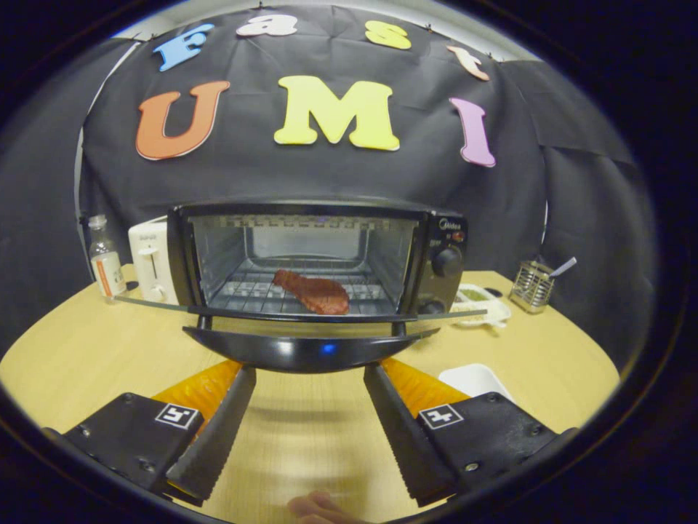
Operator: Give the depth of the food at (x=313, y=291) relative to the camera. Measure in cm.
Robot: About 29.4 cm.
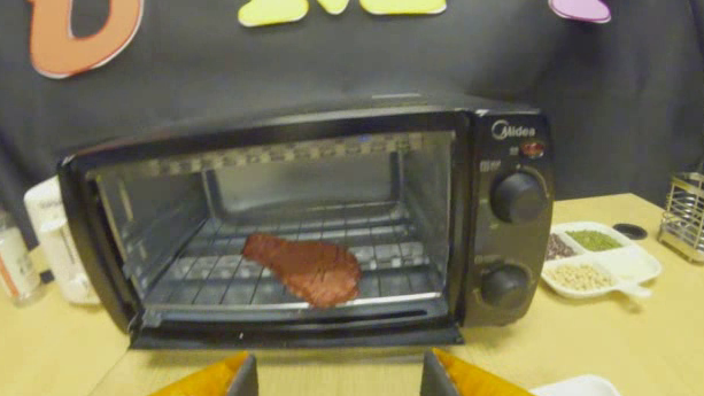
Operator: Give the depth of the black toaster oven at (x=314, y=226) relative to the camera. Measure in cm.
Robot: About 42.4 cm.
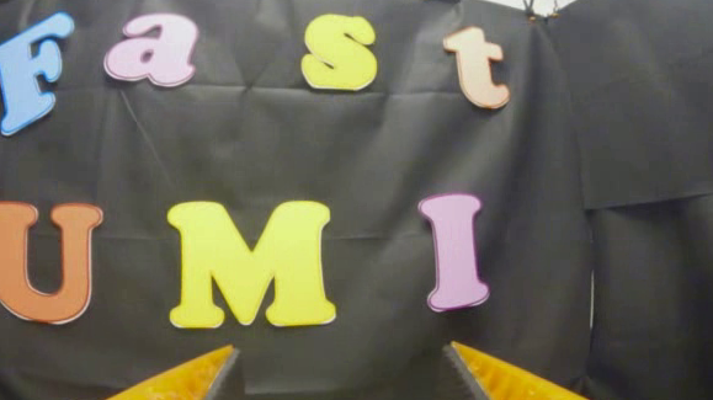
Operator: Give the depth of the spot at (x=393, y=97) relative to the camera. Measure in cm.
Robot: About 106.5 cm.
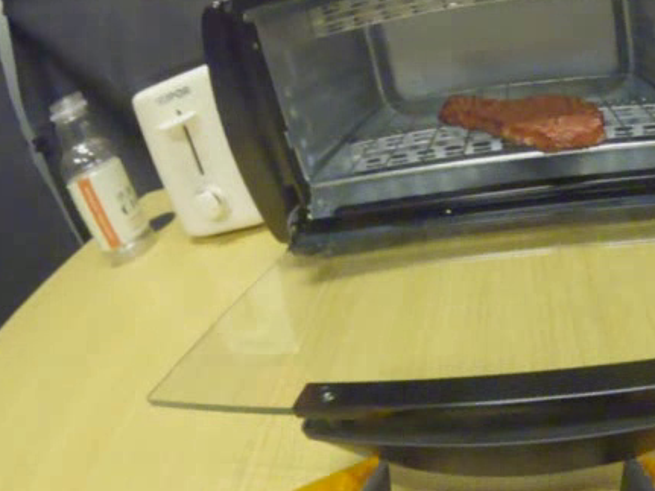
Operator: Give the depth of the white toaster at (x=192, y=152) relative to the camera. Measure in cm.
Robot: About 40.2 cm.
